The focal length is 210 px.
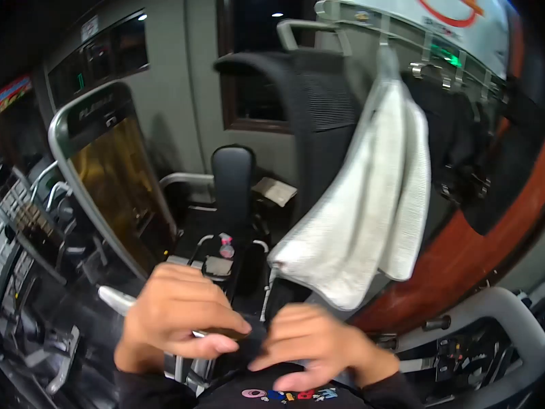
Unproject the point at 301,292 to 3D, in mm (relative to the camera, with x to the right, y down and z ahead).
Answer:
(49, 147, 329)

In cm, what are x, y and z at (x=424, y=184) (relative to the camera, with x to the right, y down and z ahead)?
(18.2, -2.6, 20.1)

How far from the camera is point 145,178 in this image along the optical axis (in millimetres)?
1351

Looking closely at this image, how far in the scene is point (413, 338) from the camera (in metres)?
0.89

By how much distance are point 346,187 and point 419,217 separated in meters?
0.12

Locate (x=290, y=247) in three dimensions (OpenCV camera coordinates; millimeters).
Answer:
(21, 48, 229)

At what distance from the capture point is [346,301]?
294 mm

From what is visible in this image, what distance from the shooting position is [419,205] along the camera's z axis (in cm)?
21.6

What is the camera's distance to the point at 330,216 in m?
0.23

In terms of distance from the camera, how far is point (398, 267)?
27.5 cm

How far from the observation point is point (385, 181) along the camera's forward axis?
216 mm

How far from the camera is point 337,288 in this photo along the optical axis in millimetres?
289

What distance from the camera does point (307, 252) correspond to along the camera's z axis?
9.33 inches
